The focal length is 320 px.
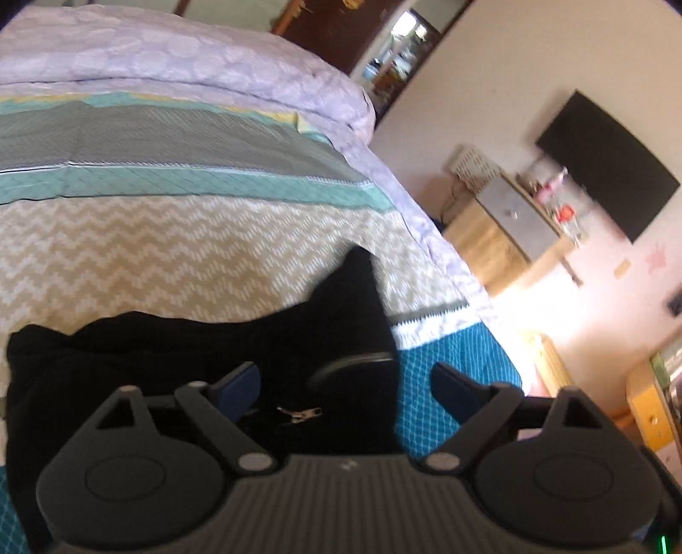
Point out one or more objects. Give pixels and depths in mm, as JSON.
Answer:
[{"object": "pants", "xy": [171, 362], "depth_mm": 221}, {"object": "bedspread", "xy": [171, 247], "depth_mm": 328}]

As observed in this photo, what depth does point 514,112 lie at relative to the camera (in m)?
1.349

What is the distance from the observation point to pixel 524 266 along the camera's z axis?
110.7 centimetres

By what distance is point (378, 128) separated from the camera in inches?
79.54

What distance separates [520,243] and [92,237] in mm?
1292

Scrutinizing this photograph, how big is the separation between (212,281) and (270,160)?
36.4cm

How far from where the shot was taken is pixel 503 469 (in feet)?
0.174

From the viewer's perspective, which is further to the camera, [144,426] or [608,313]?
[608,313]

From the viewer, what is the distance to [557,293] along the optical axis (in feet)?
4.288

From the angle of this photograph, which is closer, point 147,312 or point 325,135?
point 147,312

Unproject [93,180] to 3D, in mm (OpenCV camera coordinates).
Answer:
(-351, -155, 311)

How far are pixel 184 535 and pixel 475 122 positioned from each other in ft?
6.412

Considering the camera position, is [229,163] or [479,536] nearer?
[479,536]

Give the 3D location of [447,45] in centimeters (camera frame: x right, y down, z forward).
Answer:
(64.6, -161.8, 153.3)

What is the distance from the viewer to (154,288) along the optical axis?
11.10 inches

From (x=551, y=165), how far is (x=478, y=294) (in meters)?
1.108

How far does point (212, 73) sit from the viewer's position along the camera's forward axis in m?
0.706

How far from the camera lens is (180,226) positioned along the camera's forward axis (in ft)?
1.170
